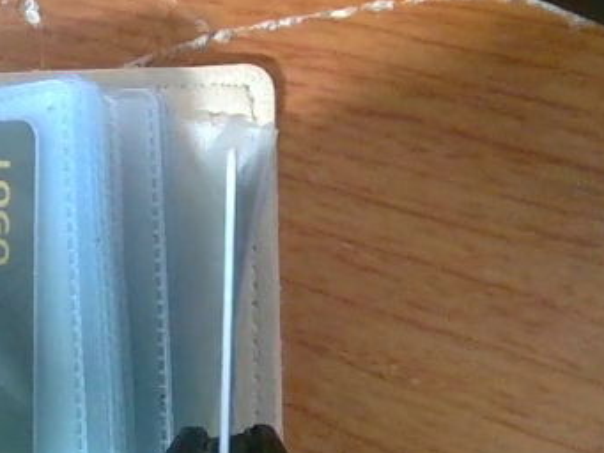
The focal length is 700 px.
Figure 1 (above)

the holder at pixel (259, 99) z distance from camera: 0.112 metres.
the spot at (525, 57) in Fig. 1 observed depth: 0.104 metres.
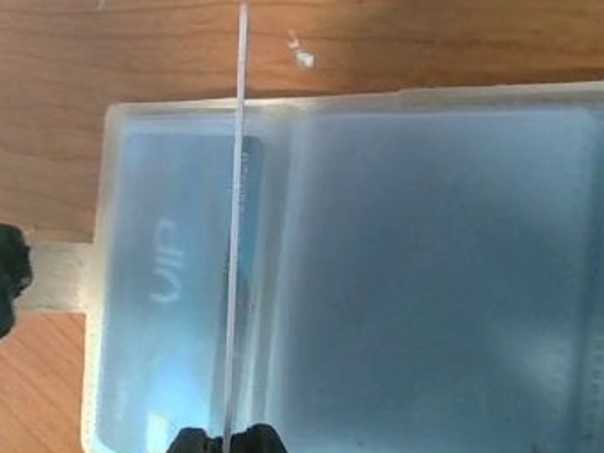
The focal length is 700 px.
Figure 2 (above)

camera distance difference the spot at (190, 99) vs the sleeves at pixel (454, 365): 0.066 metres.
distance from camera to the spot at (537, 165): 0.109 metres.
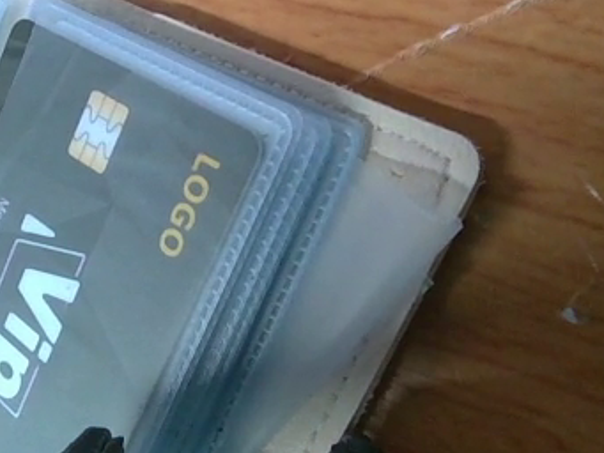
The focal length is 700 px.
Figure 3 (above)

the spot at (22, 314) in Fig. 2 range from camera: 0.236 metres.
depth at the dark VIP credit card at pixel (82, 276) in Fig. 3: 0.101 metres.
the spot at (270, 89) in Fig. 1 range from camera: 0.111 metres.
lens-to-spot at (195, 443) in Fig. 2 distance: 0.085 metres.
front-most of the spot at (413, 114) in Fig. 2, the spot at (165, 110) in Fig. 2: The spot at (413, 114) in Fig. 2.
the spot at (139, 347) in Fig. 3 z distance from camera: 0.097 metres.
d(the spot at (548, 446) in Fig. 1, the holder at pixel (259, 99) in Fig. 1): 0.067 metres.
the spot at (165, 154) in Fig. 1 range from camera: 0.110 metres.
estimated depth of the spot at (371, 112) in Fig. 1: 0.109 metres.
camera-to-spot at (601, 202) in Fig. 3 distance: 0.089 metres.
